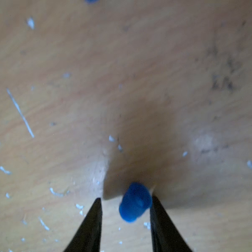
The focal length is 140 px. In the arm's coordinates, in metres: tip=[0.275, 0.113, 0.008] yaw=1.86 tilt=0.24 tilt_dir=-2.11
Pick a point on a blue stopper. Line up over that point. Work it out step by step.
Blue stopper: at (134, 202)
Going straight down, the gripper lands at: (123, 205)
Error right in the image ≈ 0.008 m
Error up in the image ≈ 0.016 m
Image right, in the arm's axes = (cos(yaw), sin(yaw)) = (cos(1.86), sin(1.86)) = (-0.285, 0.958)
Image up, in the arm's axes = (-sin(yaw), cos(yaw)) = (-0.958, -0.285)
Move = error right × image right + error up × image up = 0.008 × (-0.285, 0.958) + 0.016 × (-0.958, -0.285) = (-0.018, 0.003) m
New position = tip + move = (0.275, 0.113) + (-0.018, 0.003) = (0.257, 0.116) m
Length of the move = √((-0.018)² + 0.003²) = 0.018 m
Lined up to begin with (within 0.02 m)? 0.018 < 0.02, so yes
